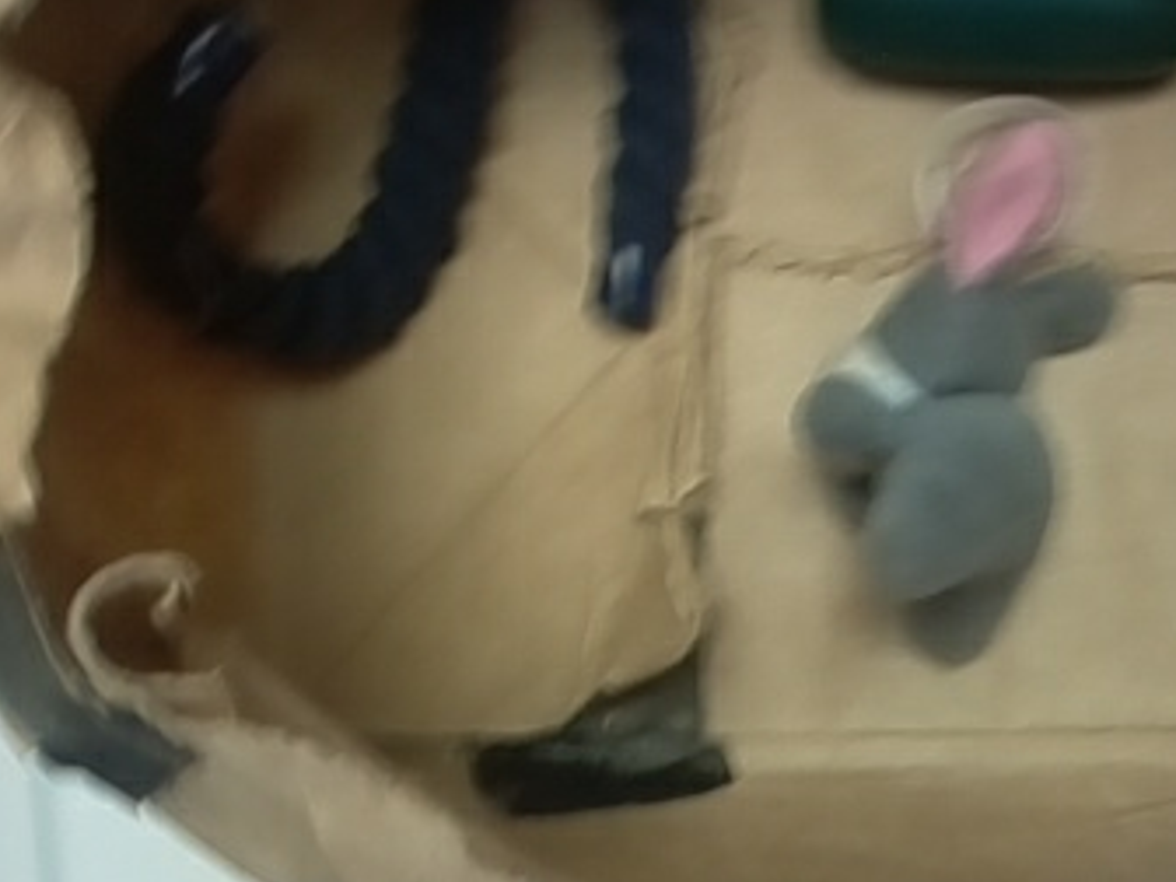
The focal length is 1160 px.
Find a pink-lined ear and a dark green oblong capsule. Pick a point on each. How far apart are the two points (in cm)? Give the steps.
Pink-lined ear: pixel (1006, 190), depth ~ 18.0 cm
Dark green oblong capsule: pixel (999, 5), depth ~ 19.8 cm
Difference in the image plane ~ 4.0 cm
Depth difference = 19.8 - 18.0 = 1.8 cm
Distance = sqrt(difference in the image plane**2 + depth difference**2) = sqrt(4.0**2 + 1.8**2) = 4.4 cm
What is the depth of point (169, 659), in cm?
10.2
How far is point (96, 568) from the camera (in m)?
0.105
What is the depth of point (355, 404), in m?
0.229
